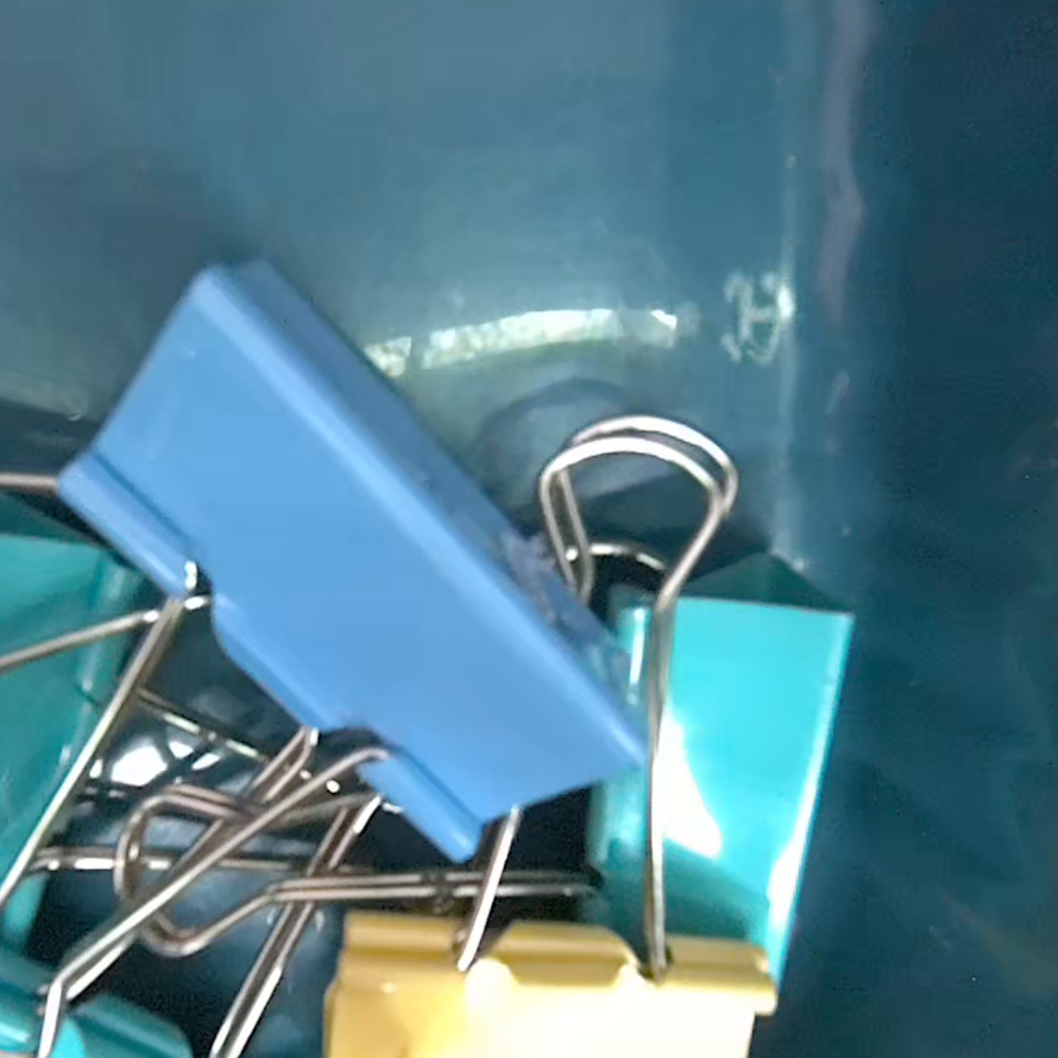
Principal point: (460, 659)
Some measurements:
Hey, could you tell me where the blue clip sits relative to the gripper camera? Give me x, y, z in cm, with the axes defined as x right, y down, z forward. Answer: (-0.6, -0.8, 7.7)
